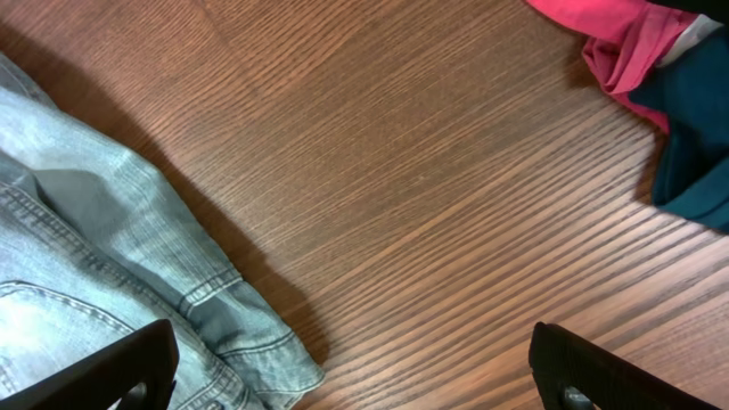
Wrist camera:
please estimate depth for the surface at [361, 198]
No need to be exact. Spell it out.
ten inches

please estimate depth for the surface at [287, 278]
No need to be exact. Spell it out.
ten inches

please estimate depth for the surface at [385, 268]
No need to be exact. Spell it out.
ten inches

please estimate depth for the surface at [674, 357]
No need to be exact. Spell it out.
nine inches

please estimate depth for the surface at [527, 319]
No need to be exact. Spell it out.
ten inches

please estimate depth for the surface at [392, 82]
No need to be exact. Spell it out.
nine inches

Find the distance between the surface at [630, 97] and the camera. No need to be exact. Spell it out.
eight inches

